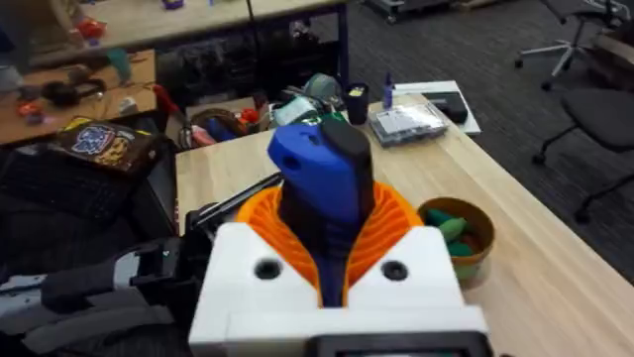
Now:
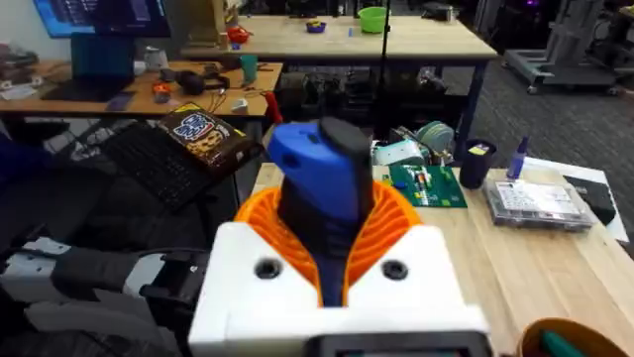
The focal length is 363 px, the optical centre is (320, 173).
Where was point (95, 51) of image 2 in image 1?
out of view
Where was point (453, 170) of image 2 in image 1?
[342, 113]
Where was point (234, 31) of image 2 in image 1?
[85, 25]
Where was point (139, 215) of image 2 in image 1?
[48, 248]
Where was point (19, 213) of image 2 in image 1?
out of view
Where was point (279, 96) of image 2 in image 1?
[159, 83]
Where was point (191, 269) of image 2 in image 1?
[164, 253]
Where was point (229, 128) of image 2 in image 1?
[130, 131]
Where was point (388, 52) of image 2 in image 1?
[255, 15]
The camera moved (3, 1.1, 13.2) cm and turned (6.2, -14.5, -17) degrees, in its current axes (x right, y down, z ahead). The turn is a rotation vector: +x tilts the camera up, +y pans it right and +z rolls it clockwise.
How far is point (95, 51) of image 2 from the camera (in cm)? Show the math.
In image 1: out of view, so can't triangulate
Estimated depth ≈ 186.3 cm
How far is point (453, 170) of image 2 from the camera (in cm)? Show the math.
In image 1: (342, 113)
Lens distortion: small
With the camera's turn undone = (342, 113) rotated by (-6.2, 14.5, 17) degrees = (447, 174)
Shift in x = 447 − 453 = -6 px, too small to triangulate
Estimated depth ≈ 96.8 cm
